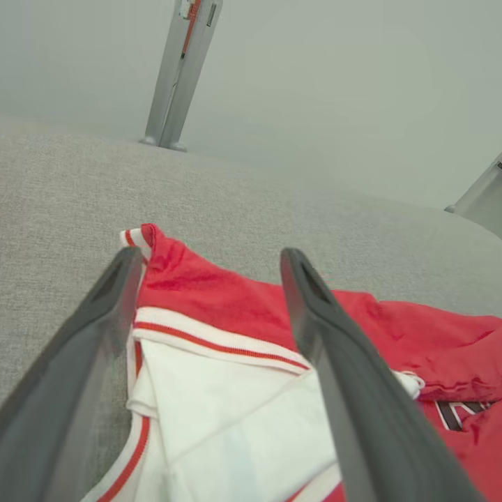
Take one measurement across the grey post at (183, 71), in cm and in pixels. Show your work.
Actual size ≈ 7.5 cm
Opposite edges: (160, 66), (199, 75)
Apparent size = √((199 - 160)² + (75 - 66)²) = 40 px
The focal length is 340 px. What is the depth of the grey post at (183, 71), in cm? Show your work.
Distance = focal length × actual size / apparent size = 340 × 7.5 / 40 = 63.8 cm
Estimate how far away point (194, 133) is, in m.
0.726
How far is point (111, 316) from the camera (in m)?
0.080
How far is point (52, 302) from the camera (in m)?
0.189
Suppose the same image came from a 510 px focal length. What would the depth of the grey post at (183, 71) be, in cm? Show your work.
Distance = focal length × actual size / apparent size = 510 × 7.5 / 40 = 95.6 cm
